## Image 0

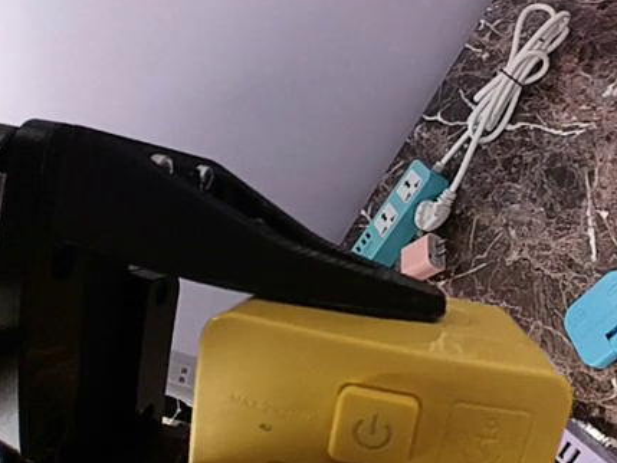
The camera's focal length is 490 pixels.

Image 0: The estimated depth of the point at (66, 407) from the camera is 0.092 m.
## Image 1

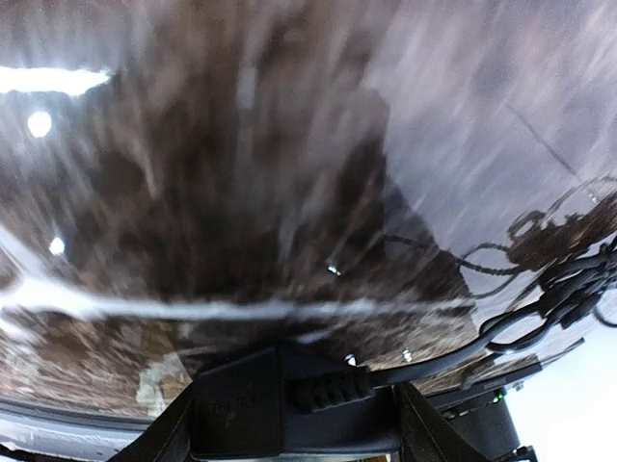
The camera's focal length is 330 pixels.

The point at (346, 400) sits 0.067 m from the camera.
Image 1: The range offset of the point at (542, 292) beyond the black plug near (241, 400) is 0.023 m.
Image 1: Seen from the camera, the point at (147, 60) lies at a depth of 0.025 m.
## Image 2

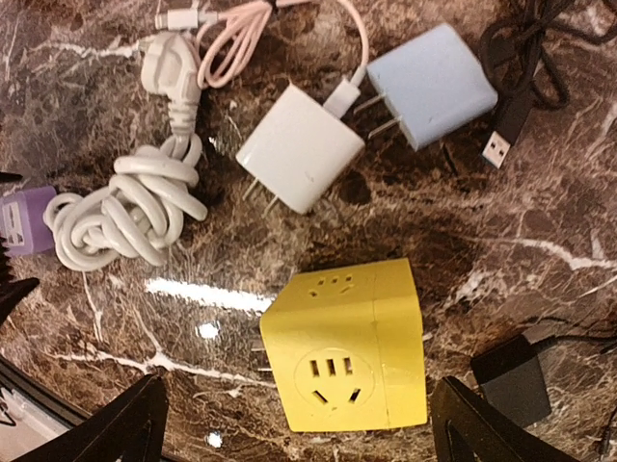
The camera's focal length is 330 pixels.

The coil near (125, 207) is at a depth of 0.151 m.
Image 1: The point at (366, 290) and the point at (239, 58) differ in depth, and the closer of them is the point at (239, 58).
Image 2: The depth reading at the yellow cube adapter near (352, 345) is 0.113 m.
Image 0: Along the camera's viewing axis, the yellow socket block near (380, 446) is 0.070 m out.
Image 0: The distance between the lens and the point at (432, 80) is 0.694 m.
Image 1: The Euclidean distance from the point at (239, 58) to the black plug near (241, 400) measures 0.070 m.
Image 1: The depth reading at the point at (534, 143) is 0.041 m.
